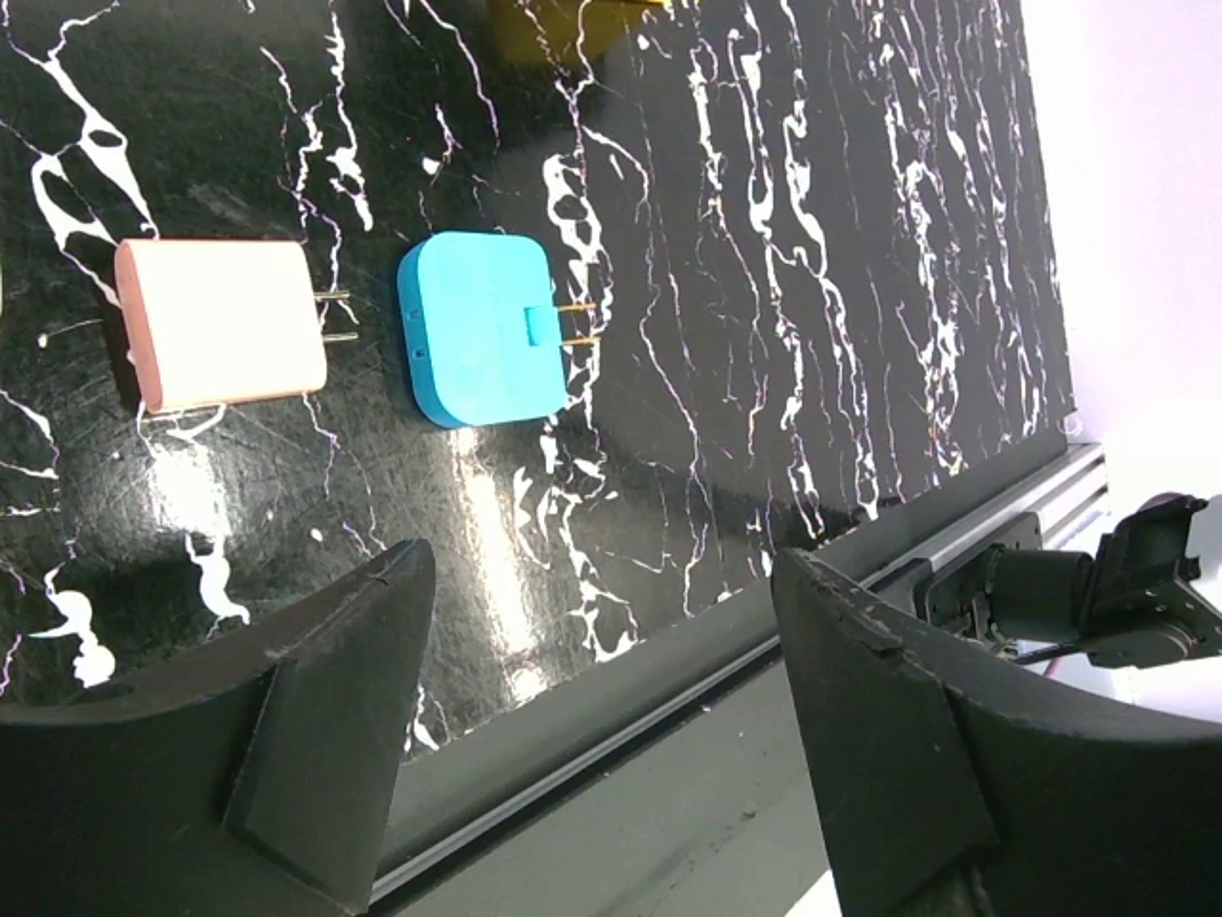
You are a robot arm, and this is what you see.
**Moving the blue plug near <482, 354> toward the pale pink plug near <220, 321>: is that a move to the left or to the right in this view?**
left

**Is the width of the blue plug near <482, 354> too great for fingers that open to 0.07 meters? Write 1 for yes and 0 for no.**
0

